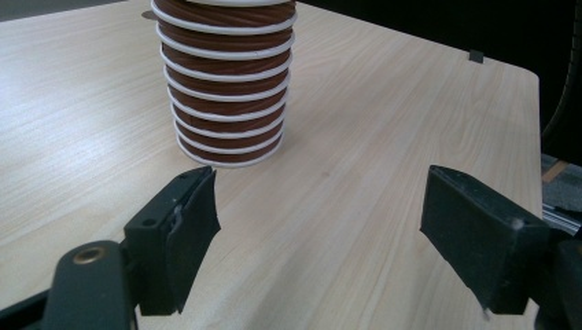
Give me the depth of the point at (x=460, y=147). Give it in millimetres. roughly 274 mm
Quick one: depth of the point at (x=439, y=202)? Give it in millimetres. roughly 88 mm
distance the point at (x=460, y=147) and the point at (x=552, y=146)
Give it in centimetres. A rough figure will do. roughly 124 cm
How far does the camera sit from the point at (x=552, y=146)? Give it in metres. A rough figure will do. roughly 1.16 m
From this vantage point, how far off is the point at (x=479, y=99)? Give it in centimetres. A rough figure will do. roughly 35 cm
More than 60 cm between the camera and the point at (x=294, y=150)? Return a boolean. false
